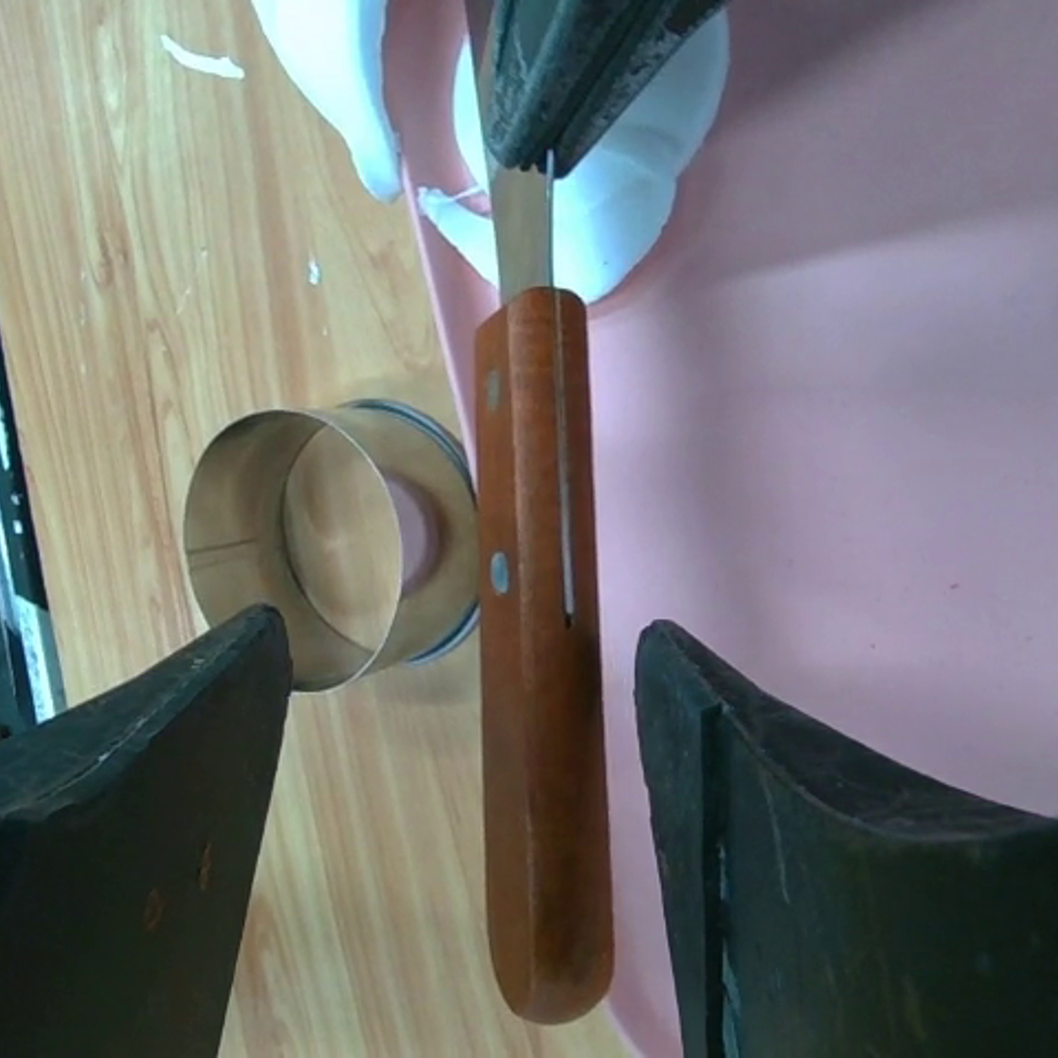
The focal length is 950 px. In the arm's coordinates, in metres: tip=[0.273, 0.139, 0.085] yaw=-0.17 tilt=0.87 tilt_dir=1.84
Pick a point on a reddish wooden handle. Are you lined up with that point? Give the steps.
Reddish wooden handle: pixel (541, 649)
Spot straight below the gripper: (484, 626)
Offset right in the picture ~ 0.013 m
Offset up in the picture ~ -0.001 m
Picture right, in the arm's axes = (cos(yaw), sin(yaw)) = (cos(-0.17), sin(-0.17)) = (0.986, -0.169)
Picture up, in the arm's axes = (-sin(yaw), cos(yaw)) = (0.169, 0.986)
Move = offset right * picture right + offset up * picture up = 0.013 * (0.986, -0.169) + (-0.001) * (0.169, 0.986) = (0.013, -0.003) m
New position = tip + move = (0.273, 0.139) + (0.013, -0.003) = (0.286, 0.136) m
Length of the move = sqrt(0.013**2 + (-0.003)**2) = 0.013 m
Lined up (within 0.02 m)? 0.013 < 0.02, so yes
